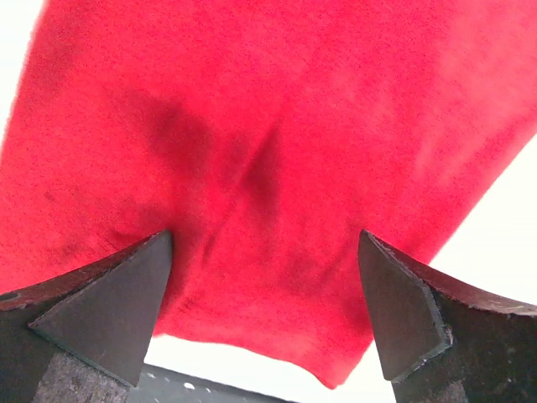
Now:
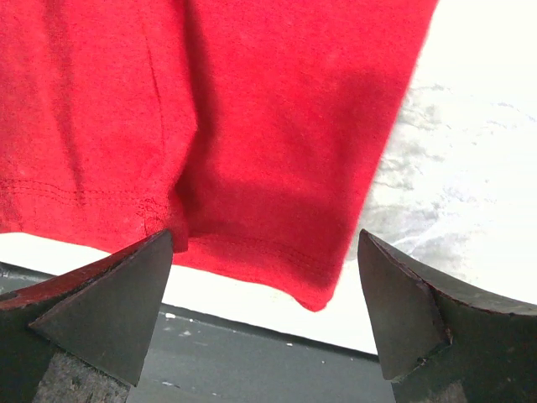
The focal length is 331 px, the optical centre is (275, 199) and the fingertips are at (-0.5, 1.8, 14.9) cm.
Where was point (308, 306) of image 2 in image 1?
[327, 384]
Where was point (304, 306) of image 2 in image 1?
[324, 384]
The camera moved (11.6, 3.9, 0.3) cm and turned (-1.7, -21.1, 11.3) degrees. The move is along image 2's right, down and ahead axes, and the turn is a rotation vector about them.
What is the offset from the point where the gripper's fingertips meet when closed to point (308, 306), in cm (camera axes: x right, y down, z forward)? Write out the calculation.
In image 1: (327, 384)
Lens distortion: small
Corrected for the turn = (327, 384) rotated by (1.7, 21.1, -11.3) degrees = (506, 371)
Parallax in x = 506 - 308 = 198 px
Pixels from centre = 506 - 275 = 231 px
Depth = (focal length · move right - pixels from centre · move ahead) / parallax = (331 · 11.6 - 231 · 0.3) / 198 = (3839.6 - 69.3) / 198 = 3770.3 / 198 = 19.0 cm
Right of the camera = (x - centre x) · depth / focal length = (308 - 275) · 19.0 / 331 = 1.9 cm
Down from the camera = (y - centre y) · depth / focal length = (306 - 199) · 19.0 / 331 = 6.1 cm
From the fingertips = (right, down, depth) - fingertips = (1.9, 6.1, 19.0) - (-0.5, 1.8, 14.9) = (2.4, 4.3, 4.1) cm
Would closing now pinch that exact spot? no
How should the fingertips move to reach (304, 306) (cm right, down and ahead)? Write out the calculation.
In image 1: (324, 384)
Lens distortion: small
Corrected for the turn = (324, 384) rotated by (1.7, 21.1, -11.3) degrees = (502, 371)
Parallax in x = 502 - 304 = 198 px
Pixels from centre = 502 - 275 = 227 px
Depth = (focal length · move right - pixels from centre · move ahead) / parallax = (331 · 11.6 - 227 · 0.3) / 198 = (3839.6 - 68.1) / 198 = 3771.5 / 198 = 19.0 cm
Right of the camera = (x - centre x) · depth / focal length = (304 - 275) · 19.0 / 331 = 1.7 cm
Down from the camera = (y - centre y) · depth / focal length = (306 - 199) · 19.0 / 331 = 6.1 cm
From the fingertips = (right, down, depth) - fingertips = (1.7, 6.1, 19.0) - (-0.5, 1.8, 14.9) = (2.2, 4.3, 4.1) cm
Would closing now pinch that exact spot? no
